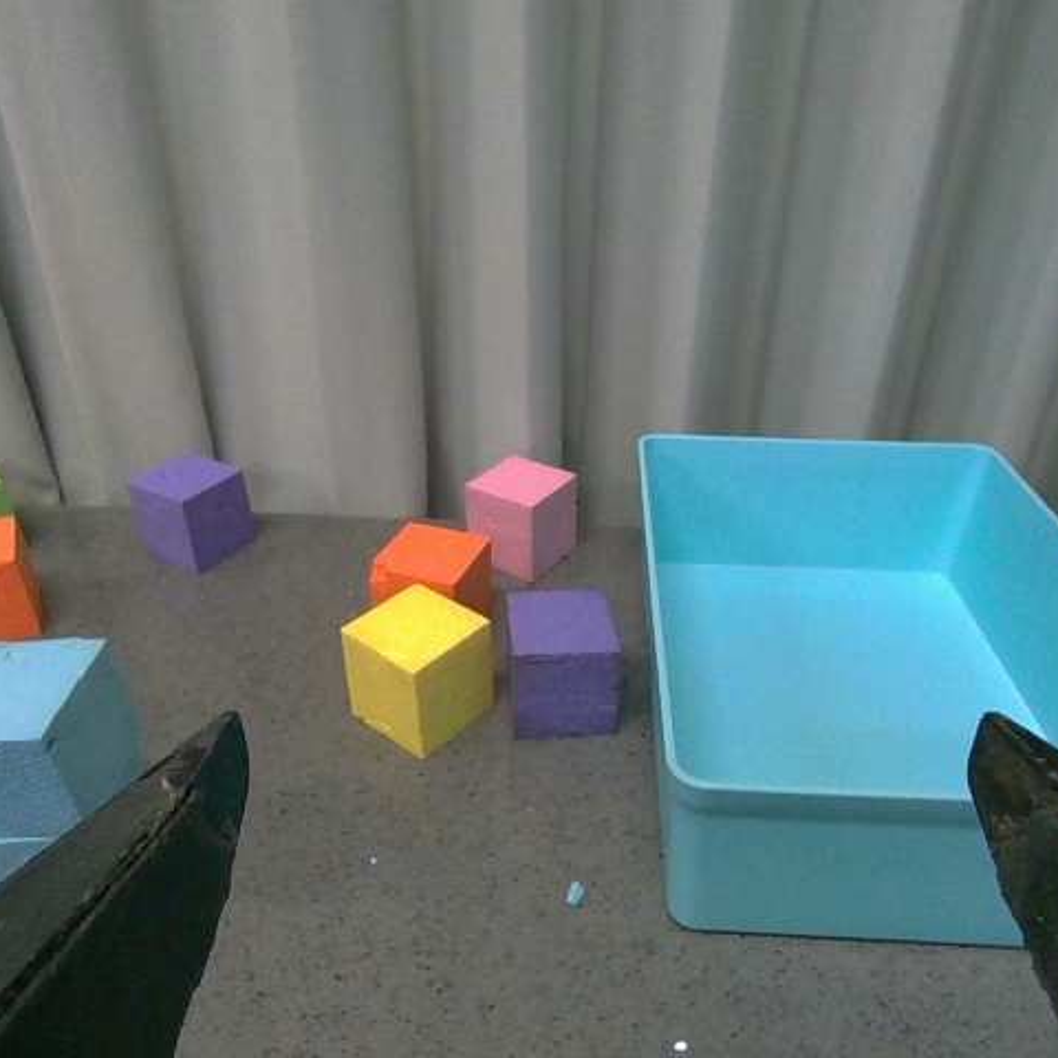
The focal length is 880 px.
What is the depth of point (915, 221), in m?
0.58
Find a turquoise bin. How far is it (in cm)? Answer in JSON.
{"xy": [858, 596], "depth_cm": 61.1}
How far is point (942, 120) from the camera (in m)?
0.55
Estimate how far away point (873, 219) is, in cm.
59.5
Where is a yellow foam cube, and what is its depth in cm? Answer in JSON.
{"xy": [417, 655], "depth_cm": 45.4}
